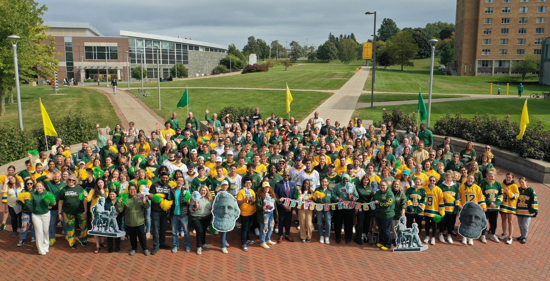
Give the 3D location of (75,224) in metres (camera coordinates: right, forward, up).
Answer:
(-4.62, 9.28, -1.96)

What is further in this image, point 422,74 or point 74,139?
point 422,74

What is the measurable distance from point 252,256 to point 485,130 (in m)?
13.0

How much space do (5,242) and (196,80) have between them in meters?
55.6

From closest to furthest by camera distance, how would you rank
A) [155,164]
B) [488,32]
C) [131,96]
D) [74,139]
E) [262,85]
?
[155,164]
[74,139]
[131,96]
[262,85]
[488,32]

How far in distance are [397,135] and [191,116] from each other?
29.8 ft

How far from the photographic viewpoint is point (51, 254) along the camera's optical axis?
341 inches

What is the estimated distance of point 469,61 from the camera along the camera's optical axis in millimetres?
75500

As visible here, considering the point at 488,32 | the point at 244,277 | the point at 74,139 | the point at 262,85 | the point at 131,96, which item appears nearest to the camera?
the point at 244,277

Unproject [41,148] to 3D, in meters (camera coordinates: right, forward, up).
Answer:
(-9.69, 16.64, -0.33)

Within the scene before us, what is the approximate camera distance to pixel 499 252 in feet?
28.4

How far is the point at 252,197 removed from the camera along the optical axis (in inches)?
352

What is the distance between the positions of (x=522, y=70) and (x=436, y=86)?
23.0 meters

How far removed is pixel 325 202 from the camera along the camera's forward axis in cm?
911

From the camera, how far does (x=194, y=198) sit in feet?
28.1

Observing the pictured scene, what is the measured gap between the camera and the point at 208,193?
8727mm

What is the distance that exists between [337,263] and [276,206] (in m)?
1.91

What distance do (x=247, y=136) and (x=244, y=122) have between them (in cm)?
503

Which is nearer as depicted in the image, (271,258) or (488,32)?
(271,258)

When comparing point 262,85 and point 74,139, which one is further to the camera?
point 262,85

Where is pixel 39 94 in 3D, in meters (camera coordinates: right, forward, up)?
(-24.81, 42.28, 4.90)

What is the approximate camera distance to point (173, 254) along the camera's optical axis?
866cm

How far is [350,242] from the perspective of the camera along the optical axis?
9.30 meters
